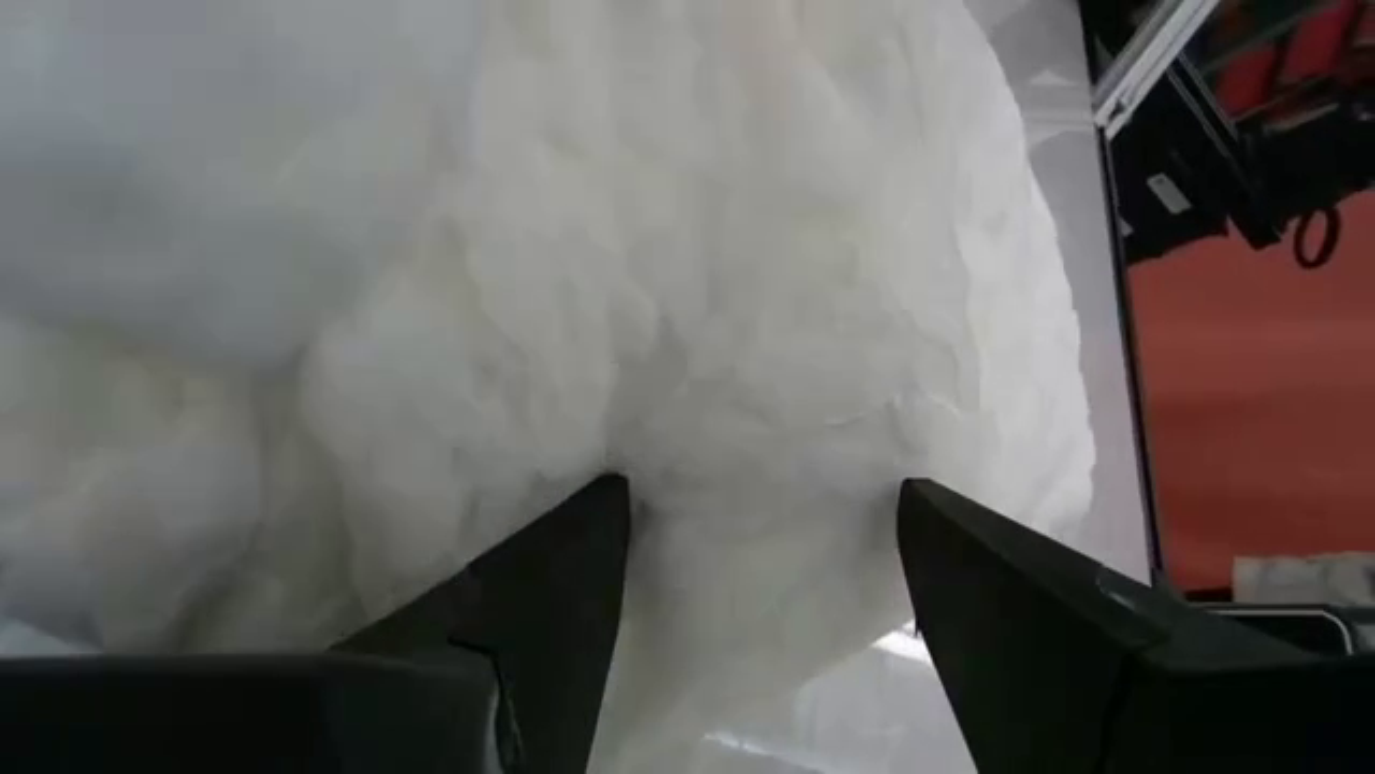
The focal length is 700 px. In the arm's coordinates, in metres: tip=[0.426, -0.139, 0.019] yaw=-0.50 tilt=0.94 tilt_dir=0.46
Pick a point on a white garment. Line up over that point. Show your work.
White garment: at (452, 254)
Spot straight below the gripper: (747, 517)
Gap right in the image ≈ -0.050 m
Gap up in the image ≈ 0.031 m
Image right, in the arm's axes = (cos(yaw), sin(yaw)) = (cos(-0.50), sin(-0.50)) = (0.878, -0.479)
Image up, in the arm's axes = (-sin(yaw), cos(yaw)) = (0.479, 0.878)
Move = gap right × image right + gap up × image up = -0.050 × (0.878, -0.479) + 0.031 × (0.479, 0.878) = (-0.029, 0.051) m
Goal = tip + move = (0.426, -0.139) + (-0.029, 0.051) = (0.397, -0.088) m
Length of the move = √((-0.029)² + 0.051²) = 0.059 m
Lined up before moving (within 0.02 m)? 0.059 ≥ 0.02, so no
